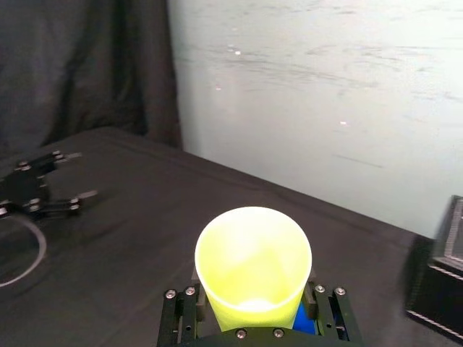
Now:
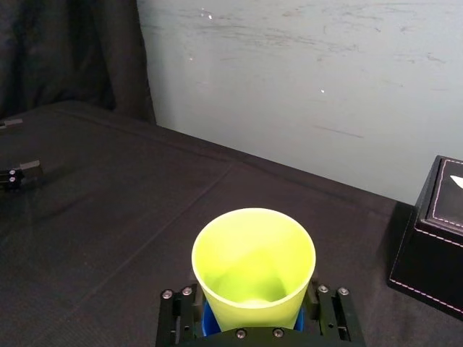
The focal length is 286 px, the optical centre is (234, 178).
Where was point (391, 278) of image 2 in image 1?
[409, 310]
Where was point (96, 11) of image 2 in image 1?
[135, 49]
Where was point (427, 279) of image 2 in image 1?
[444, 313]
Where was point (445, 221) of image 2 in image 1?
[460, 261]
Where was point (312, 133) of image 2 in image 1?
[333, 161]
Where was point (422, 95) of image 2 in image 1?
[441, 130]
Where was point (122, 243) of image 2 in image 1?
[160, 265]
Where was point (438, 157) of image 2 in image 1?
[452, 197]
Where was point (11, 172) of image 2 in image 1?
[72, 201]
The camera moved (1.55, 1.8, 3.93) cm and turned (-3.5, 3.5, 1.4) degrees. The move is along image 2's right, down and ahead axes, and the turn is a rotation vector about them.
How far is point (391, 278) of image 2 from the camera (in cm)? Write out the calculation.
Same point in image 1: (409, 310)
Lens distortion: small
Corrected for the turn = (409, 310) rotated by (3.5, -3.5, -1.4) degrees = (385, 282)
Shift in x = 385 - 391 = -6 px, too small to triangulate
Estimated depth ≈ 28.7 cm
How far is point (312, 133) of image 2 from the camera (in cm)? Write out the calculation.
Same point in image 1: (333, 161)
Lens distortion: small
Corrected for the turn = (333, 161) rotated by (3.5, -3.5, -1.4) degrees = (314, 142)
Shift in y = 142 - 133 = 9 px, too small to triangulate
Estimated depth ≈ 71.6 cm
